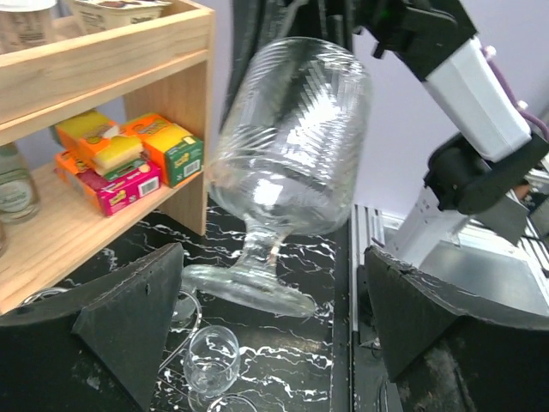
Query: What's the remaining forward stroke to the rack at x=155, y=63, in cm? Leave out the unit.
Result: 32.5
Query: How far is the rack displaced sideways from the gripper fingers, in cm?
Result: 15.1 to the left
